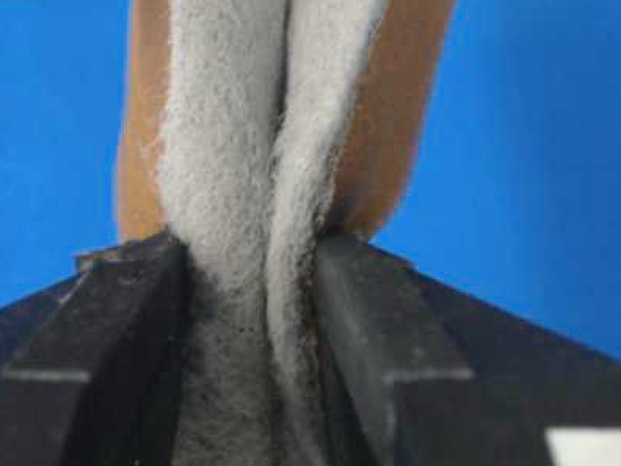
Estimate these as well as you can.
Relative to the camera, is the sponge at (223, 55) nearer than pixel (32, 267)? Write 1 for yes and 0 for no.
1
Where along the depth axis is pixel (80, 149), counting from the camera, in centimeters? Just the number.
32.0
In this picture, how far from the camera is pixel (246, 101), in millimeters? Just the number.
145
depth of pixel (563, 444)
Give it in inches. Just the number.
2.9
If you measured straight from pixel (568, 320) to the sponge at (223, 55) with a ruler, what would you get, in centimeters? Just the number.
19.4
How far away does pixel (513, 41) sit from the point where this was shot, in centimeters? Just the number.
34.3
